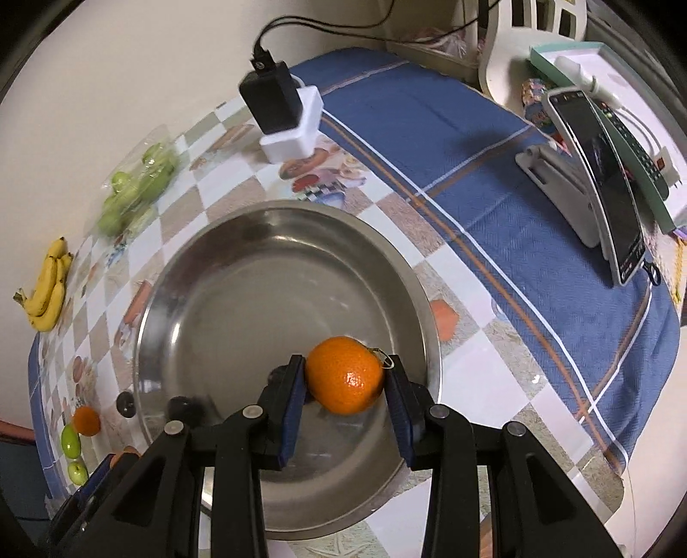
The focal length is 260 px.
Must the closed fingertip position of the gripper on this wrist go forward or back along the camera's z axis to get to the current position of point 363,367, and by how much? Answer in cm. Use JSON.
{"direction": "back", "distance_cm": 2.4}

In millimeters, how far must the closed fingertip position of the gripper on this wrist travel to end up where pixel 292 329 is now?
65

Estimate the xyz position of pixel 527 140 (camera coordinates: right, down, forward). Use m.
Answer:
(0.197, -0.165, 0.192)

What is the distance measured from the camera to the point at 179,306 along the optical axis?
198 millimetres

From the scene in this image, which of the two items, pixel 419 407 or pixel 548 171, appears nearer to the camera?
pixel 419 407

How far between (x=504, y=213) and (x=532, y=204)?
36 millimetres

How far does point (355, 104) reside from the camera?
0.834 ft

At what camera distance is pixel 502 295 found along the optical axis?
156 millimetres

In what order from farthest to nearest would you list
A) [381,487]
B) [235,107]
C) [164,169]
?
[235,107] → [164,169] → [381,487]

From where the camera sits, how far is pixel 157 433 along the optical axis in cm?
15.1

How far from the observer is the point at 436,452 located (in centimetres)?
6.4

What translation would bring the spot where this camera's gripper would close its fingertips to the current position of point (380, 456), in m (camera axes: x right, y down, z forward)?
(0.021, 0.058, 0.004)

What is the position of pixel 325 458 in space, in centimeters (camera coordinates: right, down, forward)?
(-1.1, 10.6, 14.8)

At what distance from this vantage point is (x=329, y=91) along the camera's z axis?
0.277m

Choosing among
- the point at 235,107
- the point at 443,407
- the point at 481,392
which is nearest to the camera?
the point at 443,407

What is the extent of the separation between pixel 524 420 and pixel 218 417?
0.218m

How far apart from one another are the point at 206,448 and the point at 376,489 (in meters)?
0.093

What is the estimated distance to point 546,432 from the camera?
117 mm

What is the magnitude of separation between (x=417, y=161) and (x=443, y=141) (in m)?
0.043

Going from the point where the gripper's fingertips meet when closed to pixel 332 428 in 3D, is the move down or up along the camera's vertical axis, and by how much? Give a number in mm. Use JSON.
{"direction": "down", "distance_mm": 49}

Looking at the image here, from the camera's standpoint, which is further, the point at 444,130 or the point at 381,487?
the point at 444,130

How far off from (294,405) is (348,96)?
1.120 ft

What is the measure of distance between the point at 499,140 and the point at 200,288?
0.319 m

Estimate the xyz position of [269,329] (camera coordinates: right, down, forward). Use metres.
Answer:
(-0.053, 0.025, 0.185)

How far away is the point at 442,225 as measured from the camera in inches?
7.15

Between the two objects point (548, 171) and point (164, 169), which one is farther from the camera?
point (164, 169)

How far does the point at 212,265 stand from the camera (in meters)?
0.202
